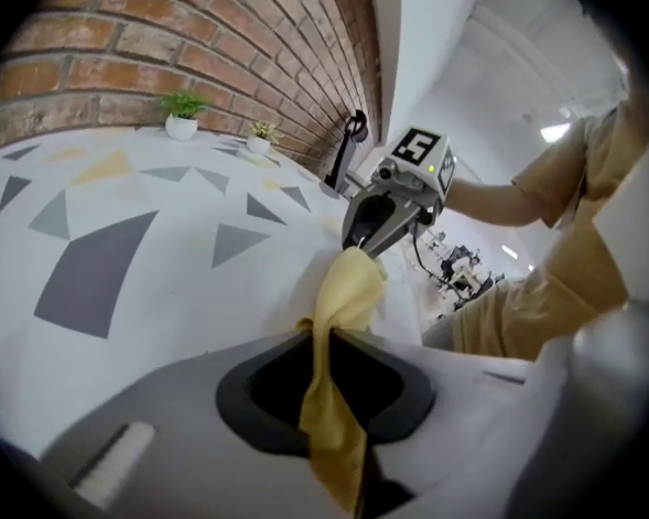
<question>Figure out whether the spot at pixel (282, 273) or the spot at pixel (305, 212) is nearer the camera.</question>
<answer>The spot at pixel (282, 273).</answer>
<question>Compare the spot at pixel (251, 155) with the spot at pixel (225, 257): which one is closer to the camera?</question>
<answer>The spot at pixel (225, 257).</answer>
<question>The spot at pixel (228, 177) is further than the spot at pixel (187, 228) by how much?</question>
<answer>9.4 cm.</answer>
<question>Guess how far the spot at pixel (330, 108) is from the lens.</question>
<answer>63.5 cm.</answer>
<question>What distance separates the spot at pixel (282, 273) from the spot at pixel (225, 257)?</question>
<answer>5.4 cm.</answer>
